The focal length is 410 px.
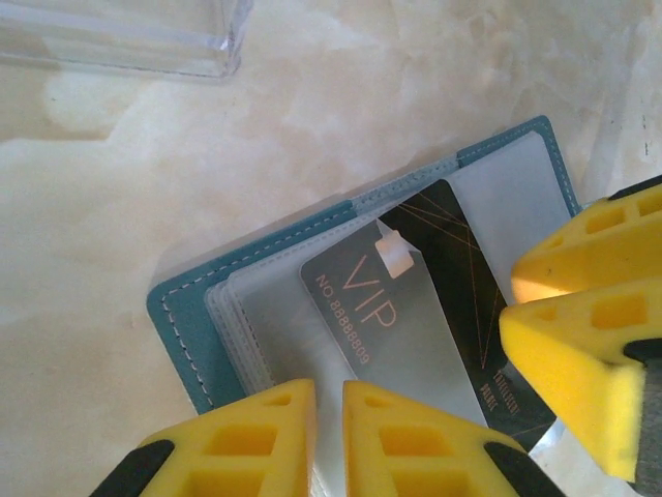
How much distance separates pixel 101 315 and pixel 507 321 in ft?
0.314

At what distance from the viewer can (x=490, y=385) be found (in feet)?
0.392

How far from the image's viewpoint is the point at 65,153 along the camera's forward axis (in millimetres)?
83

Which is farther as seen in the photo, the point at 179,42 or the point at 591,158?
the point at 591,158

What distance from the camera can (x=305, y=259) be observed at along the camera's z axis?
0.100m

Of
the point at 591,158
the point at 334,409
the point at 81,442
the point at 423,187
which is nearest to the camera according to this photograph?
the point at 81,442

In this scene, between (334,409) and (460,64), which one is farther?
(460,64)

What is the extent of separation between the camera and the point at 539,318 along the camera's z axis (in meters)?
0.097

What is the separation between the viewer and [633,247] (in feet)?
0.339

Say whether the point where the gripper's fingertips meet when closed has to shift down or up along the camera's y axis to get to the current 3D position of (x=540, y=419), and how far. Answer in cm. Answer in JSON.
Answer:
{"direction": "down", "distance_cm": 1.8}

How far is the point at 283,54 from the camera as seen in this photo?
0.356 feet

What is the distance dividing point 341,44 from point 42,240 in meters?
0.093

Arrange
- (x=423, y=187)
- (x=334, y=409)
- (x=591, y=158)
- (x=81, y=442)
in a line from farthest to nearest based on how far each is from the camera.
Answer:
(x=591, y=158)
(x=423, y=187)
(x=334, y=409)
(x=81, y=442)

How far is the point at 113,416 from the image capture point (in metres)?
0.085

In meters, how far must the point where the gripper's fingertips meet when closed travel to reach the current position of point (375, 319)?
0.024

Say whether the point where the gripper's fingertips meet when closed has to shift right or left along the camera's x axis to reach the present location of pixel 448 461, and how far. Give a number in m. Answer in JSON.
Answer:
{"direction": "right", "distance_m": 0.018}

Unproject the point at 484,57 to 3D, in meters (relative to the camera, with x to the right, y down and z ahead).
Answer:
(0.059, -0.072, 0.149)

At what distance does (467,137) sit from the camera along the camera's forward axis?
0.464 feet

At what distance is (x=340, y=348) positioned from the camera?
101 millimetres

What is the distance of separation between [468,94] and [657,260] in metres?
0.078

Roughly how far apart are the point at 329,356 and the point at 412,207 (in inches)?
1.85

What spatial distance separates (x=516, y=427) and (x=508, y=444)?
69 millimetres

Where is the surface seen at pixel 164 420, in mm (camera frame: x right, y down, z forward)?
(-35, 37, 89)

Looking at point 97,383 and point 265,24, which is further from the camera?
point 265,24

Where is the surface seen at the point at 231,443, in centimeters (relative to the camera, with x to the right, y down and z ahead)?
(-1.7, 3.4, 7.2)

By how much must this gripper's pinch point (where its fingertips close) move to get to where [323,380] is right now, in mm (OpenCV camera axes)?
(-1, -3, 6)

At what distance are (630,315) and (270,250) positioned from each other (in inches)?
3.16
